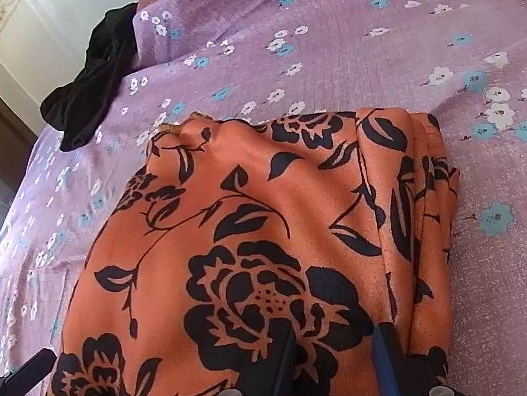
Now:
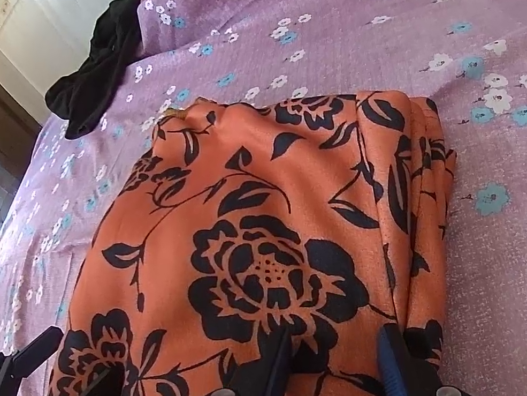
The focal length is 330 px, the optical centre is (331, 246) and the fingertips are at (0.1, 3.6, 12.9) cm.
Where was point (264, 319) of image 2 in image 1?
[263, 349]
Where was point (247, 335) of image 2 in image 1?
[246, 365]
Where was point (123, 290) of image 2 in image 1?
[115, 314]
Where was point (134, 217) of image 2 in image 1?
[127, 238]
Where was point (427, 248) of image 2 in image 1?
[431, 273]
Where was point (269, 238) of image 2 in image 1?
[268, 265]
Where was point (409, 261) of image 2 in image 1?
[412, 289]
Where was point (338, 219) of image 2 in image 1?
[340, 246]
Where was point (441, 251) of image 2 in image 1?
[445, 275]
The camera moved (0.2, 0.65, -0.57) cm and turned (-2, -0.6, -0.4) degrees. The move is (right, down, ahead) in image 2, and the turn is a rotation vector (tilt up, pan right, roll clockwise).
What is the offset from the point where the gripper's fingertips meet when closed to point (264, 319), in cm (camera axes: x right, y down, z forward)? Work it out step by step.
Match in image 1: (263, 349)
Lens distortion: too large to triangulate
Depth by eye ≈ 12.5 cm
Right of the camera ≈ -2.7 cm
Down from the camera ≈ 2.8 cm
Offset = (right, down, depth) − fingertips = (-2.7, 2.8, 12.5) − (0.1, 3.6, 12.9) = (-2.8, -0.8, -0.4) cm
Between the fingers? maybe
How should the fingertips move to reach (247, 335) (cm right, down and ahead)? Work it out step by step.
Match in image 1: (246, 365)
Lens distortion: too large to triangulate
Depth by eye ≈ 12.3 cm
Right of the camera ≈ -3.3 cm
Down from the camera ≈ 3.5 cm
Offset = (right, down, depth) − fingertips = (-3.3, 3.5, 12.3) − (0.1, 3.6, 12.9) = (-3.4, -0.1, -0.6) cm
Between the fingers? maybe
